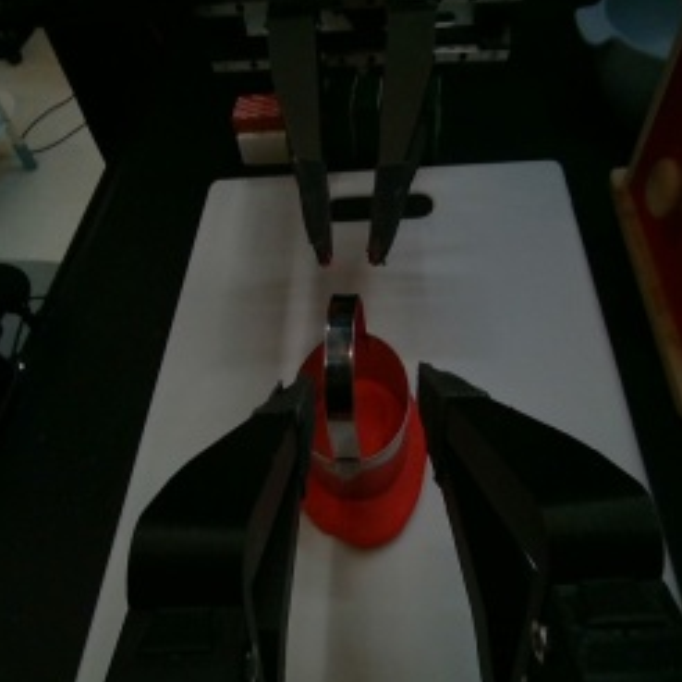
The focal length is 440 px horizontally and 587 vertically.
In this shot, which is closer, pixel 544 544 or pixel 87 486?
pixel 544 544

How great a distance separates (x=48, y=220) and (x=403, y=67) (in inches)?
77.12

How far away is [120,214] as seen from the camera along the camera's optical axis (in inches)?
13.91

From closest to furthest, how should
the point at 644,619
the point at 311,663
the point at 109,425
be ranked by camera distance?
the point at 644,619
the point at 311,663
the point at 109,425

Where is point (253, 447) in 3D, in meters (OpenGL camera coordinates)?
(-0.019, -0.017, -0.095)

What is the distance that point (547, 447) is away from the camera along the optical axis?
0.288 ft

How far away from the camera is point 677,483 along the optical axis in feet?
0.706

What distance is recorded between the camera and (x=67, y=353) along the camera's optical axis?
0.294m

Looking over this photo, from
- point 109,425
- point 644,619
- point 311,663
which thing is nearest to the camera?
point 644,619

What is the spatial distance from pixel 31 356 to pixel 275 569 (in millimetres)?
275

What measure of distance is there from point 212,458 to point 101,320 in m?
0.258

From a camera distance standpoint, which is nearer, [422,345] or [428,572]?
[428,572]

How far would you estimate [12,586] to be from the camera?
0.228m

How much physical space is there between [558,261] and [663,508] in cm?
12.6

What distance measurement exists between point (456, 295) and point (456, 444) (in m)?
0.180

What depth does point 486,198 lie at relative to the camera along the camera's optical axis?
0.318 meters

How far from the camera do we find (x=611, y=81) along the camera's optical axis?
320 mm

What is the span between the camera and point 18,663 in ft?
0.692

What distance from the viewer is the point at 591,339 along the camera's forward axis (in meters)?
0.256

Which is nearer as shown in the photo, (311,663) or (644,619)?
(644,619)

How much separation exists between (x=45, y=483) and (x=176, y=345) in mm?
94

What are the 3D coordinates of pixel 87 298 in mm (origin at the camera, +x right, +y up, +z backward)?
(-185, 23, -315)

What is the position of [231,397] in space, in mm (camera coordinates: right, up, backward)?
(-67, -26, -265)
